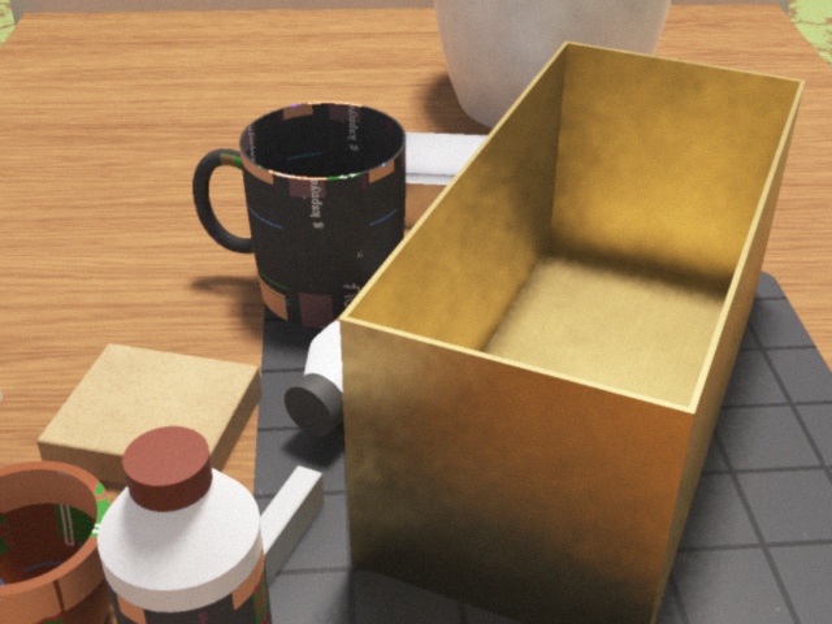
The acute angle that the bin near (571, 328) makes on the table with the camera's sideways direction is 67 degrees.
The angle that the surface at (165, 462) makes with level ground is 0 degrees.
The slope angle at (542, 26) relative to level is 86 degrees.
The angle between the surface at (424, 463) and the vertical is 0 degrees.
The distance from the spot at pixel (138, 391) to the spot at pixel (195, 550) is 8 inches.
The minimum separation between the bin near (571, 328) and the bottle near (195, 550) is 2 inches.
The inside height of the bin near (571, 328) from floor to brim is 5 inches.
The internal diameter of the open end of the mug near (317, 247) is 4 inches.
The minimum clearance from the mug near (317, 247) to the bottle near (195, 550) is 8 inches.
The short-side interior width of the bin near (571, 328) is 5 inches.
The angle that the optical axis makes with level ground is 36 degrees.
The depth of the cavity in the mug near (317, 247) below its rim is 4 inches.
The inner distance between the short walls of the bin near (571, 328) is 11 inches.
